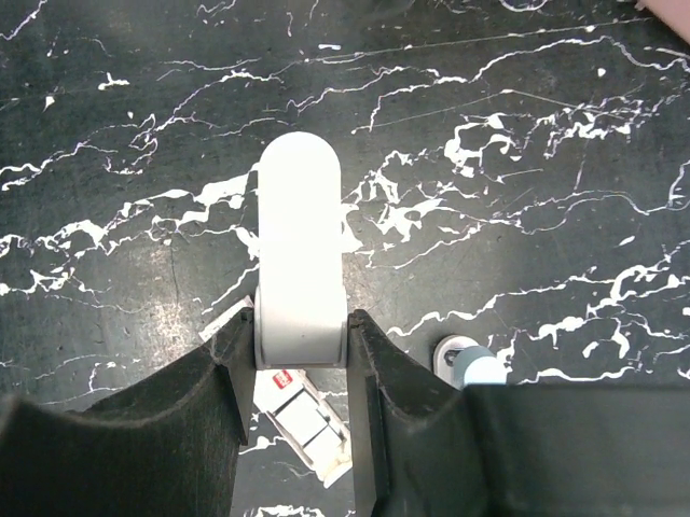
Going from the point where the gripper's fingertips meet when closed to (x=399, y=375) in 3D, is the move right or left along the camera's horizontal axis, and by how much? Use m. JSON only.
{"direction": "right", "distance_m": 0.024}

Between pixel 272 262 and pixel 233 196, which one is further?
pixel 233 196

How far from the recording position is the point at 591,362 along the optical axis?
0.28 m

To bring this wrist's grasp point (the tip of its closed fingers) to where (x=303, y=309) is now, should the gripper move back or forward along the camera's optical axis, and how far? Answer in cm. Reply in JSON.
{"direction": "back", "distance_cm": 2.5}

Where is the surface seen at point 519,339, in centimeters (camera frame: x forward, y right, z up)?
(27.8, 10.2, -4.8)

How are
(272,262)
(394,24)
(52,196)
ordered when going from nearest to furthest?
1. (272,262)
2. (52,196)
3. (394,24)

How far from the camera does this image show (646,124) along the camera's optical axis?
0.29m

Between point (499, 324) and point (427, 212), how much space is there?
78 mm

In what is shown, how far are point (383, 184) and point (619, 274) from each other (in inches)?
6.06

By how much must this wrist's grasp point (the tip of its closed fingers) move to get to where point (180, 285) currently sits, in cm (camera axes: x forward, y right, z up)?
(10.4, -7.6, 0.4)

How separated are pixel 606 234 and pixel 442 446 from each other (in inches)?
11.10

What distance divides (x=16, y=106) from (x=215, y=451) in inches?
9.59

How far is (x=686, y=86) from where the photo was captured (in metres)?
0.29

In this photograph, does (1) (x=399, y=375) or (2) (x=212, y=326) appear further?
(2) (x=212, y=326)

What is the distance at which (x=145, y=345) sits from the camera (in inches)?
9.85

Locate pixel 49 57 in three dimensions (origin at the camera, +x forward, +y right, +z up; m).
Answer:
(0.244, -0.159, 0.108)

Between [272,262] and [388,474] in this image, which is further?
[272,262]

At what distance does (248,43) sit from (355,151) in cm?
8.4

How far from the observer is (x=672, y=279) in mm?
291

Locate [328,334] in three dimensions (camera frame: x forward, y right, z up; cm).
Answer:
(12.5, -0.5, -2.0)

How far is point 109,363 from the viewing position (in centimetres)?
24.8

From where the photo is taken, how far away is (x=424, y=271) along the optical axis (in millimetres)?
271

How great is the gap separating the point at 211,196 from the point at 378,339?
17.3 cm

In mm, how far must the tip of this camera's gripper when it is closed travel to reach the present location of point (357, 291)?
119

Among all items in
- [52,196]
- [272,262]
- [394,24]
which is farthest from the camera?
[394,24]

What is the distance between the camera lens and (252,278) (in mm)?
258

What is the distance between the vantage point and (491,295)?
0.906ft
